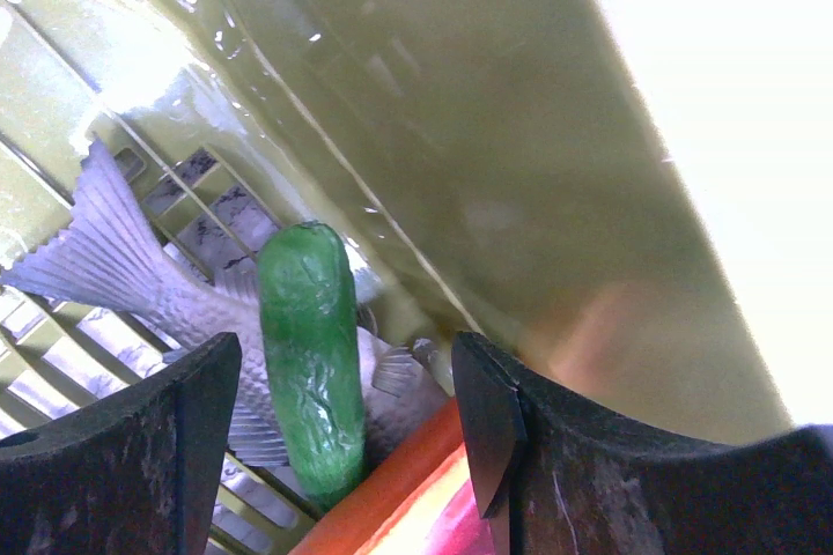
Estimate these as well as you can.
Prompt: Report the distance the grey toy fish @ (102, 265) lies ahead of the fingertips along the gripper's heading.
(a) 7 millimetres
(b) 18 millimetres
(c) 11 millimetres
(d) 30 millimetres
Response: d

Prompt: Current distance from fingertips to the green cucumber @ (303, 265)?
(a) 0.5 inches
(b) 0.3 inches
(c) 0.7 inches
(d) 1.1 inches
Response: d

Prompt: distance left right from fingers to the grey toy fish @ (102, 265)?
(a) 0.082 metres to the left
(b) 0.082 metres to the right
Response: a

